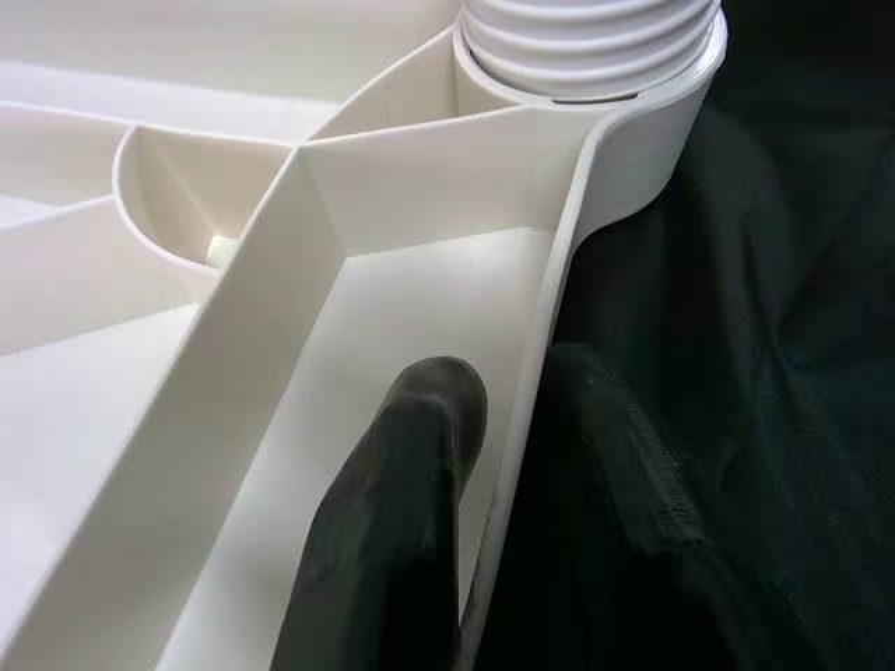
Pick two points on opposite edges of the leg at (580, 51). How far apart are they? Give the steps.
Actual size ≈ 4.4 cm
Endpoints: (470, 51), (697, 51)
Size in pixels = 697 − 470 = 227 px
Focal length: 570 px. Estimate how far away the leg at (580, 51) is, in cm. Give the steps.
Depth = focal length × actual size / size in pixels = 570 × 4.4 / 227 = 11.0 cm
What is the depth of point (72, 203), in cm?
16.6
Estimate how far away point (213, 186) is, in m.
0.140
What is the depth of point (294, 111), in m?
0.177
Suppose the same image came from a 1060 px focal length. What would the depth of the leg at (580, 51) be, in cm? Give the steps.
Depth = focal length × actual size / size in pixels = 1060 × 4.4 / 227 = 20.5 cm
